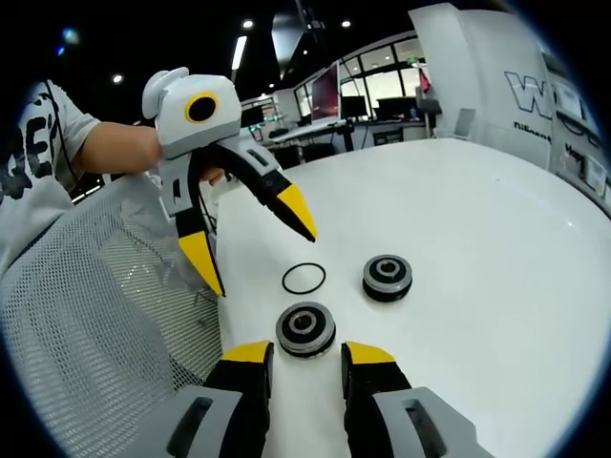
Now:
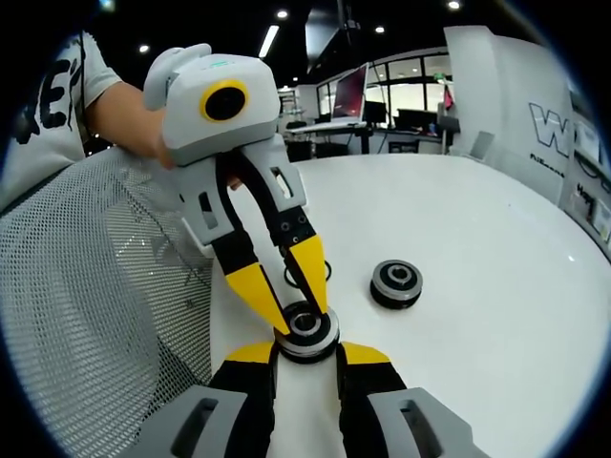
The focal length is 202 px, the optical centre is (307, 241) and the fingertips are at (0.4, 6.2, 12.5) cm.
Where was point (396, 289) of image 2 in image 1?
[386, 283]
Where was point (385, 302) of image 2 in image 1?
[377, 296]
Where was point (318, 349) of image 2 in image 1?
[315, 345]
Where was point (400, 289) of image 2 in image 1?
[390, 282]
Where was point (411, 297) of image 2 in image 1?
[403, 287]
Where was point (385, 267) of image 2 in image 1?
[374, 263]
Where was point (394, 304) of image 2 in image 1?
[387, 297]
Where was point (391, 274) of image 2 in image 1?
[380, 269]
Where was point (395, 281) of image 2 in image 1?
[384, 275]
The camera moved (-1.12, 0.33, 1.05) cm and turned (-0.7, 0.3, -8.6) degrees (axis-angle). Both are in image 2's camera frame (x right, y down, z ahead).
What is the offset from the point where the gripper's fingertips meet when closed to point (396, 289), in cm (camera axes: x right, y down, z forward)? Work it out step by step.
Match in image 1: (386, 283)
Lens distortion: too large to triangulate
Depth ≈ 13.6 cm
Right of the camera ≈ 6.5 cm
Down from the camera ≈ 3.5 cm
Offset = (right, down, depth) - fingertips = (6.5, 3.5, 13.6) - (0.4, 6.2, 12.5) = (6.1, -2.7, 1.1) cm
Between the fingers? no
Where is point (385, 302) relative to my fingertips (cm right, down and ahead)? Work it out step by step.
Match in image 1: (377, 296)
Lens distortion: too large to triangulate
Depth ≈ 14.0 cm
Right of the camera ≈ 5.8 cm
Down from the camera ≈ 4.6 cm
Offset = (right, down, depth) - fingertips = (5.8, 4.6, 14.0) - (0.4, 6.2, 12.5) = (5.4, -1.6, 1.5) cm
Between the fingers? no
